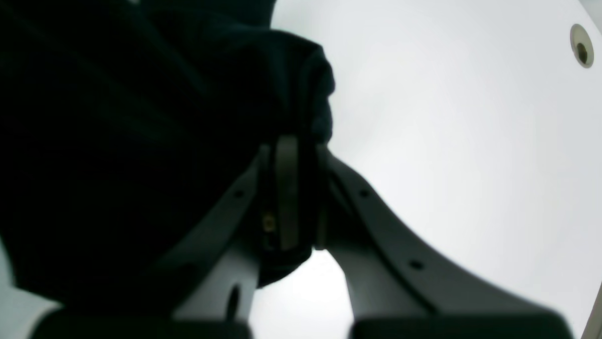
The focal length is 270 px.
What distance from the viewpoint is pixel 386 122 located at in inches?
10.31

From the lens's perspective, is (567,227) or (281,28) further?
(567,227)

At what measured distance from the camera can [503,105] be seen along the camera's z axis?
314mm

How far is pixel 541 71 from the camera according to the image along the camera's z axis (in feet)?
1.117

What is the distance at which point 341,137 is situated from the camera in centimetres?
24.7

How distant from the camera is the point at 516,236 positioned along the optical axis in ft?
1.031

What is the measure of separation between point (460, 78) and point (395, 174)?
0.134 metres

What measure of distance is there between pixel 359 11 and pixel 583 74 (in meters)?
0.358

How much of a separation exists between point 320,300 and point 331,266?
0.101ft

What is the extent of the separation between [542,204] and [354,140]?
0.873 feet

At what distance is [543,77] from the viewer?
1.121 feet

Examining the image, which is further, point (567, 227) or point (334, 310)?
point (567, 227)

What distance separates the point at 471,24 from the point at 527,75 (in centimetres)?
10.4

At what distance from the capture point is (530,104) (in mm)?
330

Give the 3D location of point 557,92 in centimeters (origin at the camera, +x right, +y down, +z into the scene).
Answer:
(33.2, -10.0, 35.0)

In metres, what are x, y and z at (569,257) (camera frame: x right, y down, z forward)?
(0.344, 0.112, 0.345)

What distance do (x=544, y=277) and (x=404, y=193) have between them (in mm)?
231

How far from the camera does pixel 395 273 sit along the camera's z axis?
0.057 m

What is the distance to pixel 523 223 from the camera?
318mm

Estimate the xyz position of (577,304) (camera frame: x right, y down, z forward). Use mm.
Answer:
(357, 174, 347)
